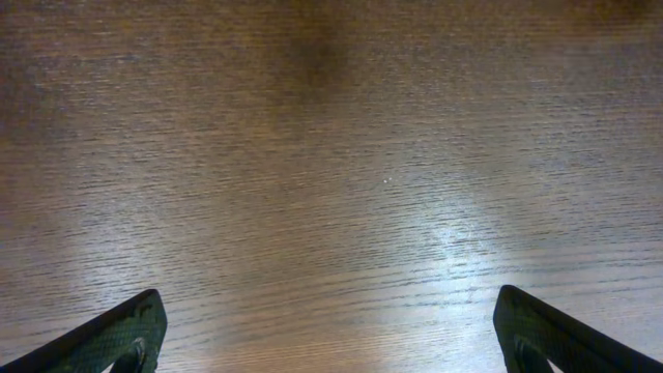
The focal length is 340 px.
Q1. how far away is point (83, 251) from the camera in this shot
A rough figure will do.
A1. approx. 14 cm

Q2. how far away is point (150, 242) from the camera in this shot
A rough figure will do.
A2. approx. 14 cm

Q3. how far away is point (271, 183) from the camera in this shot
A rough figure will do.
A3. approx. 14 cm

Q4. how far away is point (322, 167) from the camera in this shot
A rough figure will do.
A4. approx. 14 cm

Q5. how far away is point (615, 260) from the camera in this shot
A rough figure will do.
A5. approx. 19 cm

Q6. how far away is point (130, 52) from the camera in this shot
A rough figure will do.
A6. approx. 11 cm

